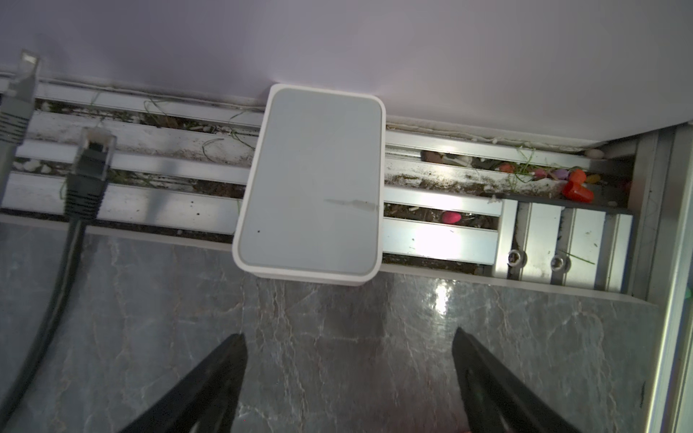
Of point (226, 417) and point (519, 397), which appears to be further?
point (226, 417)

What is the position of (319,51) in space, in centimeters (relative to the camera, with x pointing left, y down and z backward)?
(1.5, -6.9, -11.5)

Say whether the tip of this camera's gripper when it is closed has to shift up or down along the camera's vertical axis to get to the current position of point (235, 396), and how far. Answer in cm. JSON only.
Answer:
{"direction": "down", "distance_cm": 2.2}

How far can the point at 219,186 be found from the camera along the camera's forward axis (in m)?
0.154

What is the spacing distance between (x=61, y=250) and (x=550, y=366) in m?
0.278

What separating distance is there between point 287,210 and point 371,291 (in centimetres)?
6.3

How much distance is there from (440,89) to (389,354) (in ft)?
0.467

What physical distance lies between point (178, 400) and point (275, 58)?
0.133m

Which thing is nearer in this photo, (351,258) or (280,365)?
(351,258)

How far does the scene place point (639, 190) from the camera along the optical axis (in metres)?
0.164

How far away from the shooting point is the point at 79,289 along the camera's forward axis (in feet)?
0.430

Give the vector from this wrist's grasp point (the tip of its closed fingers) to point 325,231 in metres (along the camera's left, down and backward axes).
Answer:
(0.011, -0.040, -0.023)

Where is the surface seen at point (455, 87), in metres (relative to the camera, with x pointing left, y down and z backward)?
(-0.057, -0.061, -0.133)

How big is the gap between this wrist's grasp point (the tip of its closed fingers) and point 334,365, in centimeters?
5.5

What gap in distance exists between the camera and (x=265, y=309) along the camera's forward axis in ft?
0.442

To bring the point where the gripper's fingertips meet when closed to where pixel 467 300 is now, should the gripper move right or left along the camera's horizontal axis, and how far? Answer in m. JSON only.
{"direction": "right", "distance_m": 0.068}

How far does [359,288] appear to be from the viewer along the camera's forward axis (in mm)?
136

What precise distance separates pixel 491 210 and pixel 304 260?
121 mm

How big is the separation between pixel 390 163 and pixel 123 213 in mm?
174

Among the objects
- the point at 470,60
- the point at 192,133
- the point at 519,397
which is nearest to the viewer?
the point at 519,397

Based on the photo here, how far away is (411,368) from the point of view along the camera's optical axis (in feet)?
0.455

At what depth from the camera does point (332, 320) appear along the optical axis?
0.136m

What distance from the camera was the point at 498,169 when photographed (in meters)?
0.187

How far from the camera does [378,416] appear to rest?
140mm

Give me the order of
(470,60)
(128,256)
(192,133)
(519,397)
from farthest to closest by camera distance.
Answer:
(192,133) → (128,256) → (470,60) → (519,397)

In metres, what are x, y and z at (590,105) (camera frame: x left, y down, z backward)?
(-0.134, -0.053, -0.135)

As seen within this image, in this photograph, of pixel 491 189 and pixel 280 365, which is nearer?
pixel 280 365
